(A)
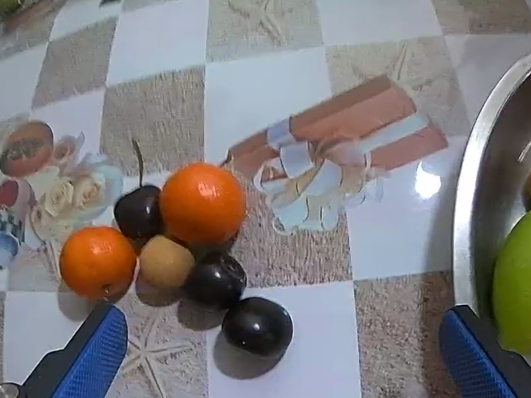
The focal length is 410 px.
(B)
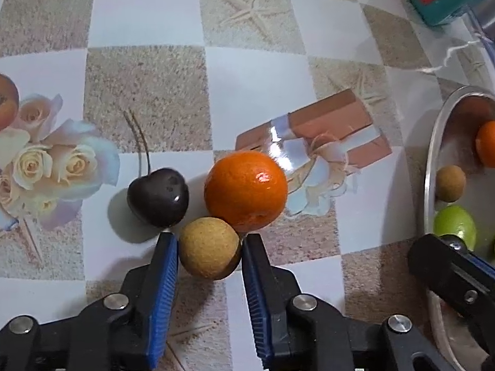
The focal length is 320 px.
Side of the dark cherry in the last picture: left.
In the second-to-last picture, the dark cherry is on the left.
